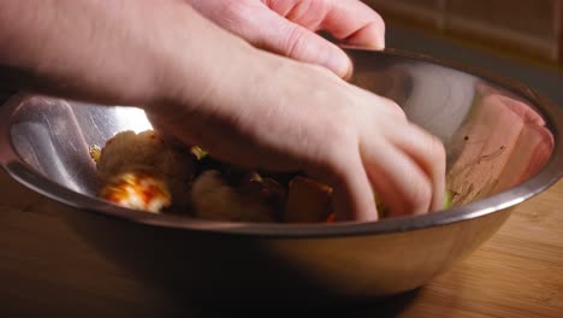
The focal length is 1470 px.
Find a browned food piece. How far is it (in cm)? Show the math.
Pixel: (149, 160)
Edge pixels: (102, 148), (191, 175)
Size in pixels = √((191 − 102)² + (175 − 148)²) = 93 px
True size ≈ 5.3 cm
Depth = focal length × true size / size in pixels = 1470 × 5.3 / 93 = 83.8 cm
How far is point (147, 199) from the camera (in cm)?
76.5
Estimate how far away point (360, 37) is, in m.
0.978
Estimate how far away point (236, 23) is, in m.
0.858
